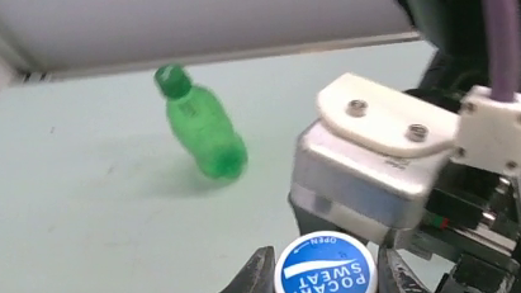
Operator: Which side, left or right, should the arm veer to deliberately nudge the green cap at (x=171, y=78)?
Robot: left
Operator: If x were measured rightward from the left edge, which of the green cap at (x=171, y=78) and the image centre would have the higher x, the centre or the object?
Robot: the centre
